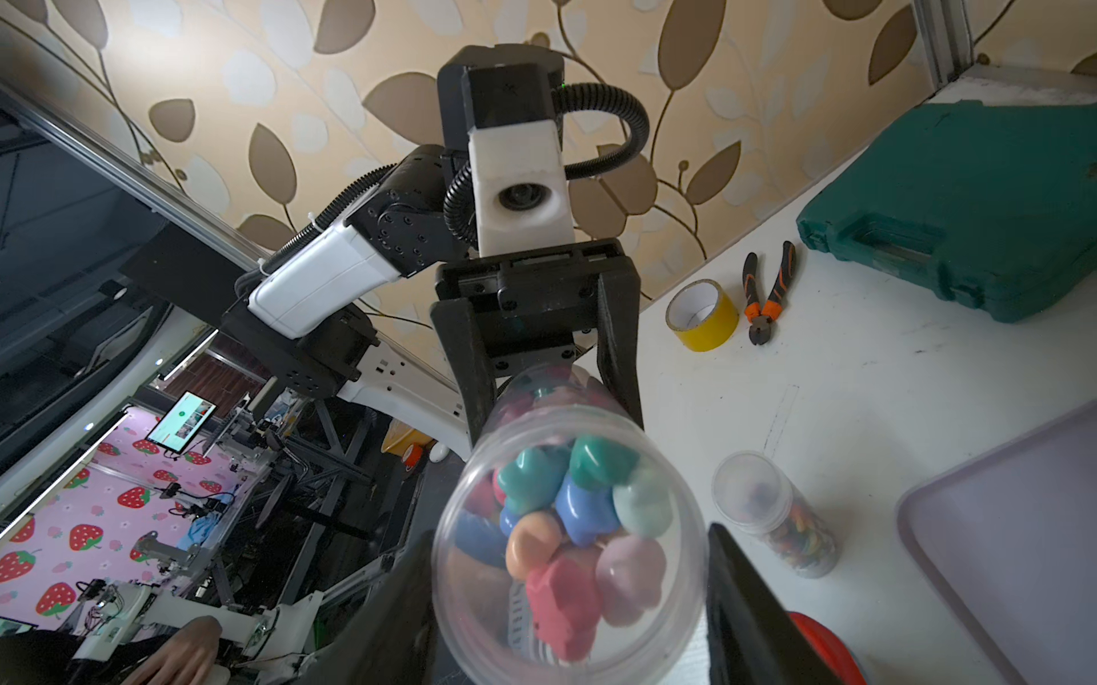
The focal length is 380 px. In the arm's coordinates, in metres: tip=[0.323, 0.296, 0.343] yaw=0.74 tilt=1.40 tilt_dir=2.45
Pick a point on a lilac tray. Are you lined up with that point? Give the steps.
Lilac tray: pixel (1000, 524)
Going straight down, the gripper lands at: (560, 553)
Gap right in the image ~ 0.123 m
Gap up in the image ~ 0.091 m
Image right, in the arm's axes = (cos(yaw), sin(yaw)) = (cos(0.74), sin(0.74)) = (0.738, 0.674)
Image up, in the arm's axes = (-sin(yaw), cos(yaw)) = (-0.674, 0.738)
Move = gap right * image right + gap up * image up = 0.123 * (0.738, 0.674) + 0.091 * (-0.674, 0.738) = (0.029, 0.150) m
Target = tip + move = (0.323, 0.296) + (0.029, 0.150) = (0.352, 0.446) m
Length of the move = sqrt(0.029**2 + 0.150**2) = 0.153 m
Lined up (within 0.02 m)? 0.153 >= 0.02, so no
